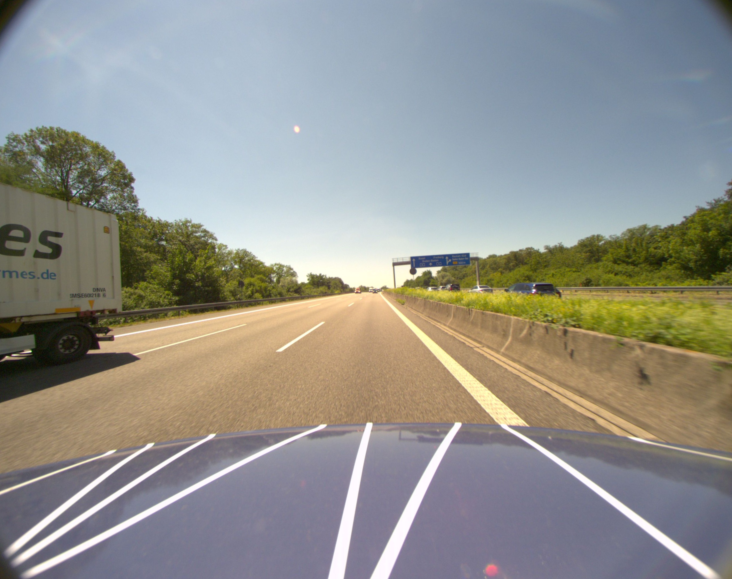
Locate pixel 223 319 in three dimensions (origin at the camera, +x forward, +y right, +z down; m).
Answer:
(16.77, -9.02, 1.89)

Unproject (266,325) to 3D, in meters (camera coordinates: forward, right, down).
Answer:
(13.03, -4.90, 1.77)

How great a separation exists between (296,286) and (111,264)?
168 feet

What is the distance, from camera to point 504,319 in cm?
607

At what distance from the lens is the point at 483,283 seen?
64396mm

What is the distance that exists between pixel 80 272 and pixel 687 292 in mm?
34467

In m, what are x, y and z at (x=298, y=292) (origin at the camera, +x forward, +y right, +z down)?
(58.27, -14.84, 0.67)

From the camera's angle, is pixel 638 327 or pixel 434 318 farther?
pixel 434 318

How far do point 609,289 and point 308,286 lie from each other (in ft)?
221

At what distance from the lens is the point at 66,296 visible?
6245mm

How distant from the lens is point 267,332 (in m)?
10.7

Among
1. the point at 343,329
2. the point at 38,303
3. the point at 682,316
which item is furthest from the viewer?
the point at 343,329

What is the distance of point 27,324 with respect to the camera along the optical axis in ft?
18.3

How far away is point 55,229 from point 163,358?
12.1ft

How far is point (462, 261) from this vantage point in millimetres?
59364

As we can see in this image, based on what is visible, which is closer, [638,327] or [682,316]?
[638,327]

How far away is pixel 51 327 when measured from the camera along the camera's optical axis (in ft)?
20.9

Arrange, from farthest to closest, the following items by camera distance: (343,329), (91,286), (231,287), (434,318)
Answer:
1. (231,287)
2. (434,318)
3. (343,329)
4. (91,286)

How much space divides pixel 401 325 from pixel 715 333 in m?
8.70

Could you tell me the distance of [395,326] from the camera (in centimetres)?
1096

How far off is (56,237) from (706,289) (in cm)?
3170

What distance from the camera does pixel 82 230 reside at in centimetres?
664

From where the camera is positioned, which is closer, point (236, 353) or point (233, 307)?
point (236, 353)
